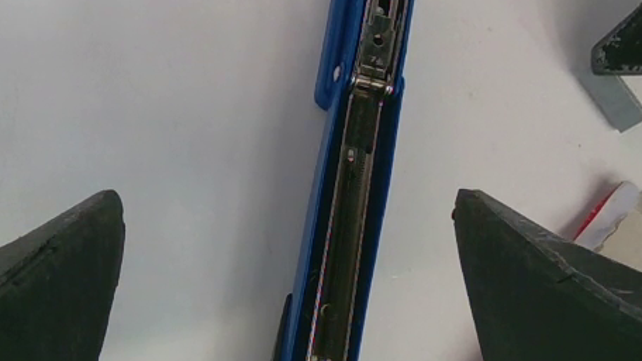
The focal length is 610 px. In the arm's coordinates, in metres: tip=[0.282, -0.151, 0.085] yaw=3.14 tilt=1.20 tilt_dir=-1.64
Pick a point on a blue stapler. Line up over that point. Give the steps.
Blue stapler: at (361, 82)
Where the gripper would land: (254, 247)
Error right in the image ≈ 0.034 m
Error up in the image ≈ 0.055 m
Image right, in the arm's axes = (cos(yaw), sin(yaw)) = (cos(3.14), sin(3.14)) = (-1.000, 0.002)
Image up, in the arm's axes = (-sin(yaw), cos(yaw)) = (-0.002, -1.000)
Move = error right × image right + error up × image up = 0.034 × (-1.000, 0.002) + 0.055 × (-0.002, -1.000) = (-0.034, -0.055) m
Goal = tip + move = (0.282, -0.151) + (-0.034, -0.055) = (0.248, -0.206) m
Distance to move = √((-0.034)² + (-0.055)²) = 0.065 m
Lined up already (within 0.02 m)? 0.065 ≥ 0.02, so no
